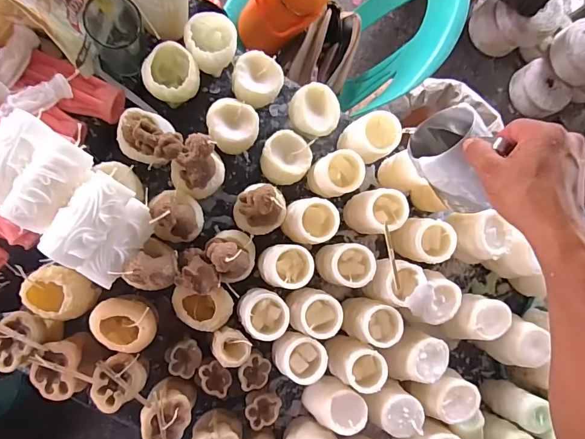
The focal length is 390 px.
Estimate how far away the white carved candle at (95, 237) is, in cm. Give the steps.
Edge pixels: (128, 188), (67, 267)
Actual size ≈ 11.9 cm
Size in pixels = √((128 − 67)² + (267 − 188)²) = 100 px
Distance = focal length × actual size ÷ size in pixels = 390 × 11.9 ÷ 100 = 46.4 cm
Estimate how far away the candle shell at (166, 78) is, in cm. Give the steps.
Edge pixels: (171, 41), (172, 107)
Actual size ≈ 9.5 cm
Size in pixels = √((172 − 171)² + (107 − 41)²) = 66 px
Distance = focal length × actual size ÷ size in pixels = 390 × 9.5 ÷ 66 = 56.1 cm
